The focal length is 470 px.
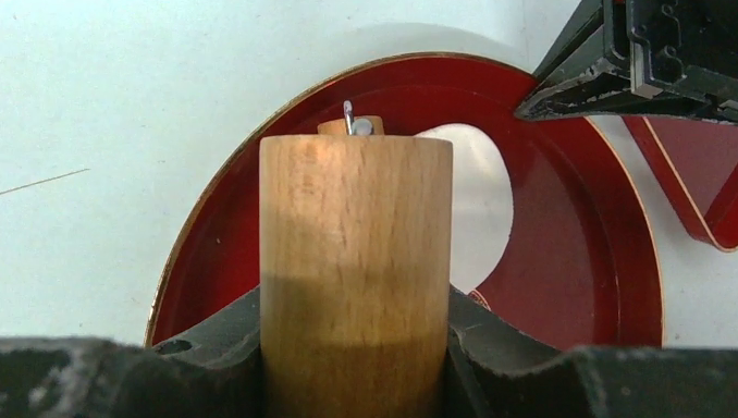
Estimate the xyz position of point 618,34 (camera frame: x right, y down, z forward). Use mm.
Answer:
(103, -72, 194)

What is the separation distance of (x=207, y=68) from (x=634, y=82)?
0.177m

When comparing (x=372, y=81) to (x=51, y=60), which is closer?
(x=51, y=60)

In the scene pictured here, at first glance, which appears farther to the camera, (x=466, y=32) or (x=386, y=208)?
(x=466, y=32)

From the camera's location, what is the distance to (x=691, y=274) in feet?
1.169

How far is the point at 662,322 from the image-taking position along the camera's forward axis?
0.965 ft

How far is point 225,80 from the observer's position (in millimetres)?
209

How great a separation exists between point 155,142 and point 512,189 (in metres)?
0.185

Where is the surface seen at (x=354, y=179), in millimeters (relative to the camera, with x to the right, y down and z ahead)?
(-2, -5, 75)

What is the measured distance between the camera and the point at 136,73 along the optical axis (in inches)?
7.62

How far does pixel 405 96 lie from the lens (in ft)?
0.801

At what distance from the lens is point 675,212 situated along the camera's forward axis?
347mm

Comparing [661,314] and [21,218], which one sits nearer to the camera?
[21,218]

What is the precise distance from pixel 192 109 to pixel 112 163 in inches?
1.58

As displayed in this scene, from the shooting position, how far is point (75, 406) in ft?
0.102

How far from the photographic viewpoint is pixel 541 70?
25.1cm

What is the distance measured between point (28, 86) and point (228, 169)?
8.4 cm

